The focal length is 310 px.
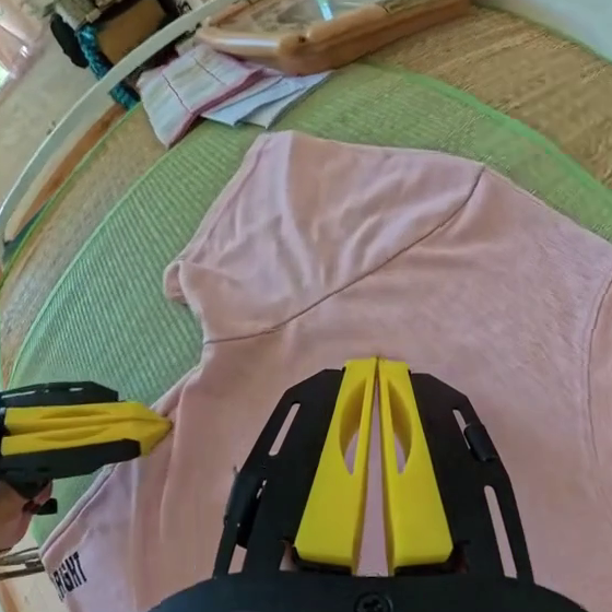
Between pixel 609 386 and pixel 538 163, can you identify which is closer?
pixel 609 386

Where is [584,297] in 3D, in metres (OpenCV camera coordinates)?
(0.150, -0.013, 0.124)

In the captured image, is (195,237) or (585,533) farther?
(195,237)

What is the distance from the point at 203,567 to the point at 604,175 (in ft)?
1.301

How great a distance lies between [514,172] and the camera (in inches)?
6.68

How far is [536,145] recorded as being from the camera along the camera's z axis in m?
0.172

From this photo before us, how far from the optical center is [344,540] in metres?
0.051

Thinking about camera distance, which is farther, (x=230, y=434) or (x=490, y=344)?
(x=230, y=434)

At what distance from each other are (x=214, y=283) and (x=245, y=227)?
4.6 centimetres

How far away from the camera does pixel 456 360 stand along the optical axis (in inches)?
5.55

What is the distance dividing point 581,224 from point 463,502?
19.2 centimetres

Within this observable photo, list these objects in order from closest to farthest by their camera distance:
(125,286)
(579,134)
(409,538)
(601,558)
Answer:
(409,538), (601,558), (579,134), (125,286)

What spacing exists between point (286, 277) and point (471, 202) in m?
0.121

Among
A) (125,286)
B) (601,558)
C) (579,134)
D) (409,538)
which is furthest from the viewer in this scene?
(125,286)

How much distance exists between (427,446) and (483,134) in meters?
0.229

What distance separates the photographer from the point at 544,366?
4.83 inches

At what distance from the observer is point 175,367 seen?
20.9 centimetres

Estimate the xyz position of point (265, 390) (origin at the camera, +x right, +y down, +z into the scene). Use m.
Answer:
(-0.025, 0.048, 0.173)

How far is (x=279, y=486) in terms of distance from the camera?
66 millimetres

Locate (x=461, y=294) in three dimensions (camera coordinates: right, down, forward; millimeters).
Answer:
(82, -9, 151)

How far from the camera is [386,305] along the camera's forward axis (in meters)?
0.163

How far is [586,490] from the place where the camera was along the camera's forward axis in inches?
3.60

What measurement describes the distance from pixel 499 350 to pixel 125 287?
297 mm
